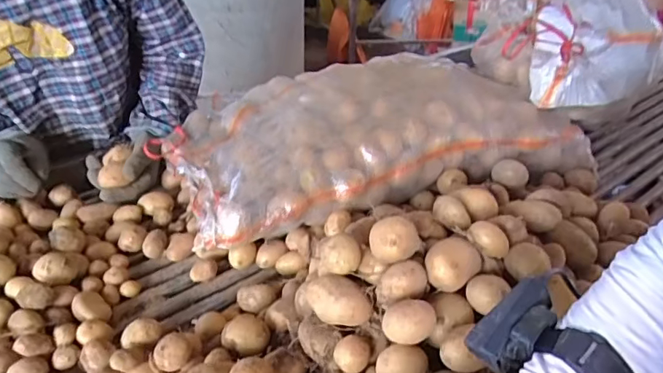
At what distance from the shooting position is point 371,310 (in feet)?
1.615

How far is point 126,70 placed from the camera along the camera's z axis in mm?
851

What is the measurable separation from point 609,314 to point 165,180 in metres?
0.710

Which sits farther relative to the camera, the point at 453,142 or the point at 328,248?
the point at 453,142

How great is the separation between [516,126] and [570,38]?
0.513 feet

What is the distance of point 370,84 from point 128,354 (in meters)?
0.503

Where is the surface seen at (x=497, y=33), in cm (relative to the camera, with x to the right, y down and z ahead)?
(29.1, -26.9, 88.1)

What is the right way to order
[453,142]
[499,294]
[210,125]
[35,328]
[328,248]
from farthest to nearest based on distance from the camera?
[210,125] > [453,142] > [35,328] > [328,248] > [499,294]

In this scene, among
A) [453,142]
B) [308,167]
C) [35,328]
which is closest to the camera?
[35,328]

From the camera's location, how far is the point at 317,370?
502 millimetres

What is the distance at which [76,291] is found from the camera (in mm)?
629

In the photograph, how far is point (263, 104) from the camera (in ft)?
2.794

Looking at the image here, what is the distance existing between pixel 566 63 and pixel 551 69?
2.4 centimetres

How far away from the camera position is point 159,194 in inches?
31.68

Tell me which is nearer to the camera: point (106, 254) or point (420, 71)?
point (106, 254)

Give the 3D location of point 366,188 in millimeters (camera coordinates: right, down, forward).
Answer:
(50, 3, 705)

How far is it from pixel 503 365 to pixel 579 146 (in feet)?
2.007

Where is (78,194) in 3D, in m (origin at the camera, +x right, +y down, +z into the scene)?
(-0.418, 0.013, 0.830)

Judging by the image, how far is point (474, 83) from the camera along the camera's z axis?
0.823 meters

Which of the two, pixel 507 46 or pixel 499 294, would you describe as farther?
pixel 507 46

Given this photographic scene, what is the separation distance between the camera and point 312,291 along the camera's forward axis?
500mm

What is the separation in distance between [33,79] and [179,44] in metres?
0.235

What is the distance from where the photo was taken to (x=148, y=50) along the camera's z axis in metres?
0.862
